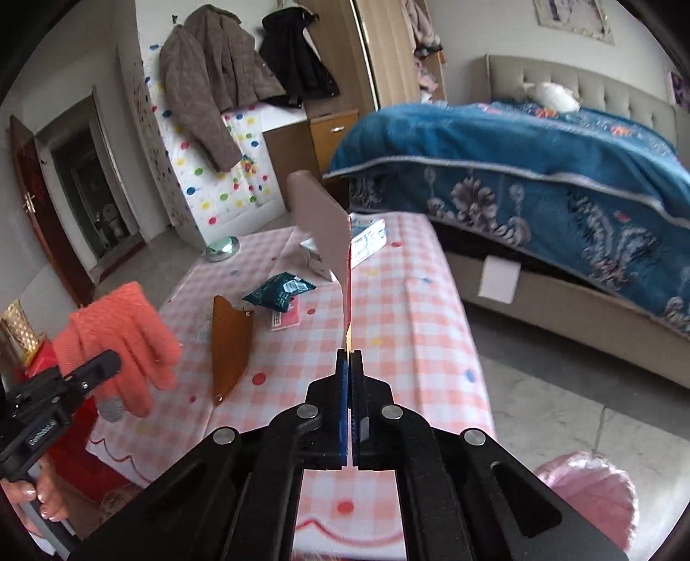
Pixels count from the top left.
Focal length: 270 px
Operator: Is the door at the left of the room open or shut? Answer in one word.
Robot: Open
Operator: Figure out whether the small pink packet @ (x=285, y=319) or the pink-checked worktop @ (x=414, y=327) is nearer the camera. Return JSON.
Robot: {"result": "pink-checked worktop"}
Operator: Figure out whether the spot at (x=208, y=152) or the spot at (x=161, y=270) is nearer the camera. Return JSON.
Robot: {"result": "spot at (x=208, y=152)"}
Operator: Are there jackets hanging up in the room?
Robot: Yes, jackets are hanging near the wardrobe.
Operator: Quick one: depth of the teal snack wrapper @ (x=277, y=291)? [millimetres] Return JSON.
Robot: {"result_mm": 303}
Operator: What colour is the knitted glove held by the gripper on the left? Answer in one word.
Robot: Orange
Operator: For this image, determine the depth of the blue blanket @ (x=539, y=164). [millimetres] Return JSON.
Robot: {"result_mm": 313}
